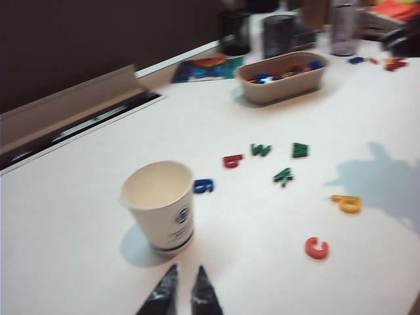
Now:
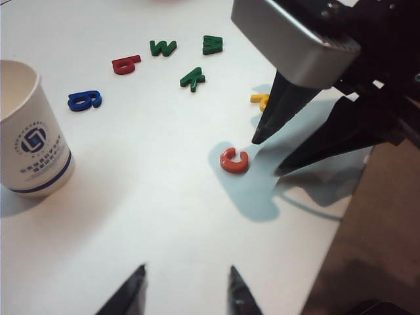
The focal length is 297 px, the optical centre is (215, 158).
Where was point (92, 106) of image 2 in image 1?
[207, 190]
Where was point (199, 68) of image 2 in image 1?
[289, 168]
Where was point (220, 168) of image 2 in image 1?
[305, 252]
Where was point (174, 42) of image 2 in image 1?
[269, 146]
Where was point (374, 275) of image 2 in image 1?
out of view
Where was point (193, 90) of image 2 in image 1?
[283, 186]
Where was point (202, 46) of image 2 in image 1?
[291, 150]
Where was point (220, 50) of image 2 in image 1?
[307, 155]
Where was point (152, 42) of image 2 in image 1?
[252, 145]
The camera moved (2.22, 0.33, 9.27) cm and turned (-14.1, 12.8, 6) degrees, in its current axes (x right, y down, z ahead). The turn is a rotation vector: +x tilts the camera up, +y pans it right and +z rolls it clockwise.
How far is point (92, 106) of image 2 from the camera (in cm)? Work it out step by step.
Same point in image 1: (207, 190)
Lens distortion: small
Corrected for the turn = (207, 190) rotated by (14.1, -12.8, -6) degrees = (138, 120)
Parallax in x = 138 - 92 = 46 px
Pixels from centre = 138 - 215 = -77 px
Depth = (focal length × move right - pixels from centre × move ahead) / parallax = (297 × 2.22 - (-77) × 9.27) / 46 = (659.34 - (-713.79)) / 46 = 1373.13 / 46 = 29.9 cm
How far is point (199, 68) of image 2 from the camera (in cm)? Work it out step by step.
Same point in image 1: (289, 168)
Lens distortion: small
Corrected for the turn = (289, 168) rotated by (14.1, -12.8, -6) degrees = (219, 90)
Parallax in y = 90 - 68 = 22 px
Pixels from centre = 90 - 158 = -68 px
Depth = (focal length × move down - pixels from centre × move ahead) / parallax = (297 × 0.33 - (-68) × 9.27) / 22 = (98.01 - (-630.36)) / 22 = 728.37 / 22 = 33.1 cm
